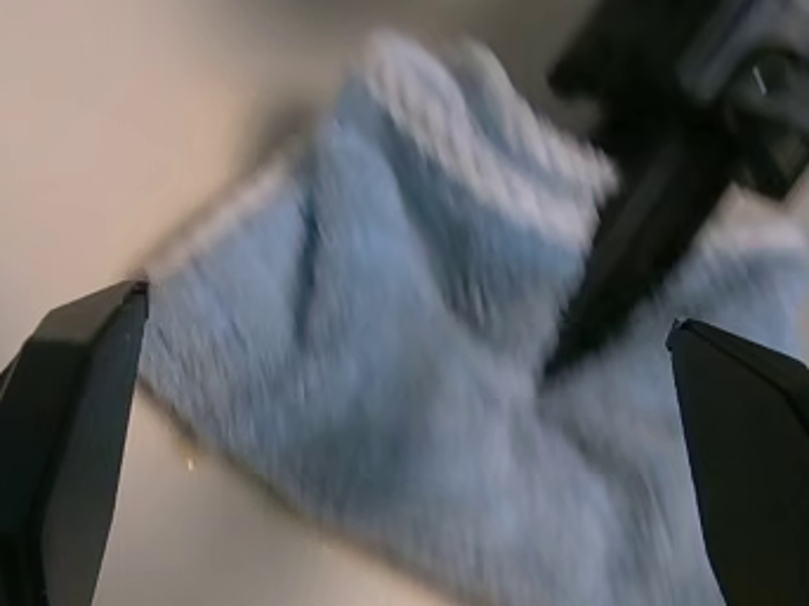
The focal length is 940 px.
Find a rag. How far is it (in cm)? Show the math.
Location: (404, 383)
Edges: (402, 567), (599, 217)
Span in the image = √((599 - 402)² + (567 - 217)²) = 402 px
True span ≈ 9.1 cm
Depth = focal length · true span / span in the image = 940 · 9.1 / 402 = 21.3 cm
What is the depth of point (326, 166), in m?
0.211
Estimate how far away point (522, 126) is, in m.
0.212
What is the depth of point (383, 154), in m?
0.212
